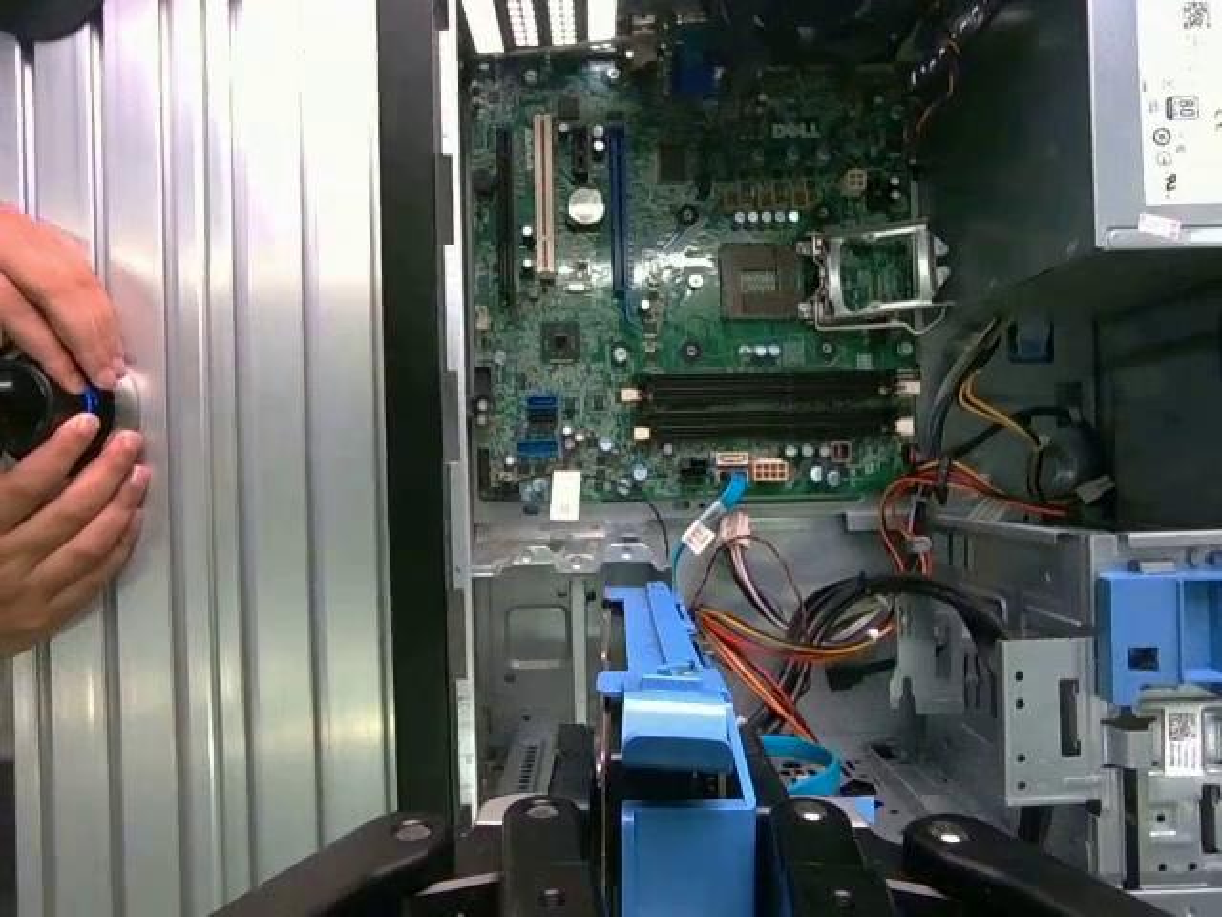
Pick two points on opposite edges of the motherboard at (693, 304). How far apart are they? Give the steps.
Physical span ≈ 23.6 cm
Edge pixels: (688, 59), (697, 497)
Apparent span = √((697 − 688)² + (497 − 59)²) = 438 px
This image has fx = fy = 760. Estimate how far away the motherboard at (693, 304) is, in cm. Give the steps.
Distance = focal length × physical span ÷ apparent span = 760 × 23.6 ÷ 438 = 40.9 cm
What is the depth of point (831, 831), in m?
0.109
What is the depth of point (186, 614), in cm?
43.1
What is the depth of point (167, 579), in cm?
43.0
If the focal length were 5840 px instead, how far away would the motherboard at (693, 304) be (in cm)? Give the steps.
Distance = focal length × physical span ÷ apparent span = 5840 × 23.6 ÷ 438 = 314.7 cm
